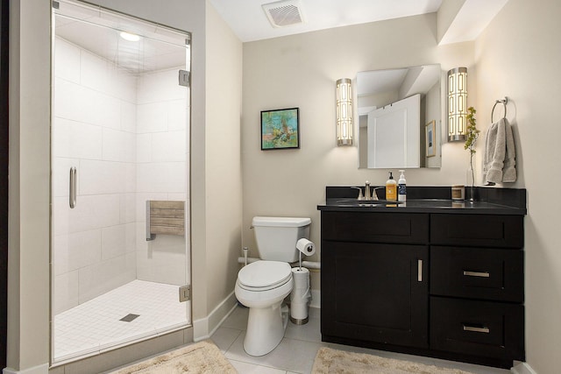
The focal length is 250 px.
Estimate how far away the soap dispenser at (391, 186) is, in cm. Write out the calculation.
Edges: (391, 171), (391, 201)
Real size ≈ 23.3 cm
Size in pixels = 201 - 171 = 30 px
Distance from the camera = focal length * real size / size in pixels = 250 * 23.3 / 30 = 194.2 cm
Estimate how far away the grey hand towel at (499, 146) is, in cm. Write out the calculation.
Edges: (500, 118), (500, 183)
Real size ≈ 37.4 cm
Size in pixels = 183 - 118 = 65 px
Distance from the camera = focal length * real size / size in pixels = 250 * 37.4 / 65 = 143.8 cm
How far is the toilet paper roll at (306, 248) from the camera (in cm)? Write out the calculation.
Edges: (295, 247), (315, 247)
Real size ≈ 14.4 cm
Size in pixels = 315 - 295 = 20 px
Distance from the camera = focal length * real size / size in pixels = 250 * 14.4 / 20 = 180.0 cm
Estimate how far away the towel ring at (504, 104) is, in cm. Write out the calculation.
Edges: (507, 97), (491, 123)
Real size ≈ 18.8 cm
Size in pixels = sqrt((507 - 491)^2 + (123 - 97)^2) = 31 px
Distance from the camera = focal length * real size / size in pixels = 250 * 18.8 / 31 = 151.6 cm
